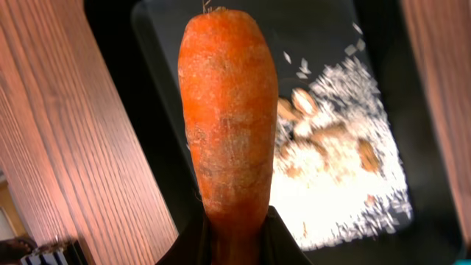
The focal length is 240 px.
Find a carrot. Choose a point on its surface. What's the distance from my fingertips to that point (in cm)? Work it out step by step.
Where the fingertips would meet: pixel (234, 217), depth ≈ 9.5 cm
Carrot: pixel (228, 80), depth ≈ 5.8 cm
Forward = object depth - fingertip depth = 5.8 - 9.5 = -3.7 cm
Right of the fingertips ≈ -0.1 cm
Down from the fingertips ≈ -4.6 cm
Distance = √(forward² + right² + down²) = √((-3.7)² + (-0.1)² + (-4.6)²) = 5.9 cm
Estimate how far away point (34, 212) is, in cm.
26.8
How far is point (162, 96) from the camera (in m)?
0.210
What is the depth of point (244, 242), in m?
0.073
